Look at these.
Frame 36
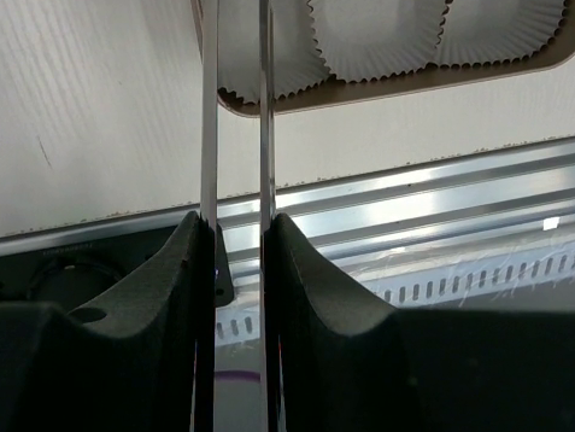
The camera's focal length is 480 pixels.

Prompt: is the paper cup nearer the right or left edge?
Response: right

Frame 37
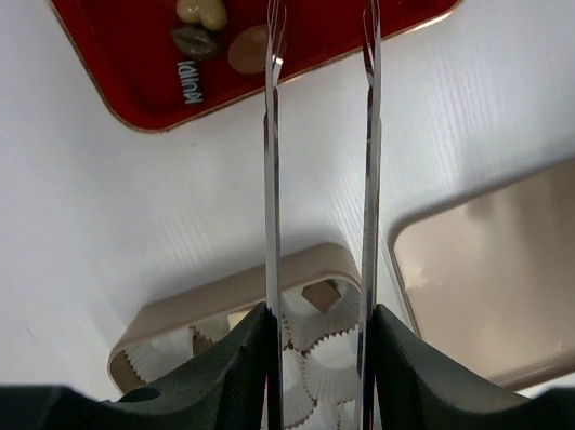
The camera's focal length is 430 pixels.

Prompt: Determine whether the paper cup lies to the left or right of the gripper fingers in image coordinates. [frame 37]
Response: left

